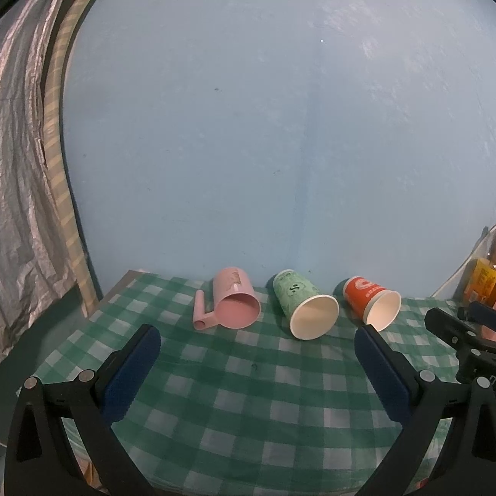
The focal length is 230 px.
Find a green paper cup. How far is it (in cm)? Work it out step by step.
Location: (305, 307)
Endpoints: (288, 322), (314, 285)
Span in pixels = sqrt((314 - 288)**2 + (322 - 285)**2) = 45 px
Physical span ~ 7.1 cm
Depth = focal length * physical span / span in pixels = 230 * 7.1 / 45 = 36.3 cm
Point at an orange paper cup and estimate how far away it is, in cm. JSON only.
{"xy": [372, 301], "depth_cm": 36.5}
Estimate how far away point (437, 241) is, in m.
0.414
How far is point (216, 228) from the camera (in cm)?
43.7
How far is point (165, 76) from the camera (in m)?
0.291
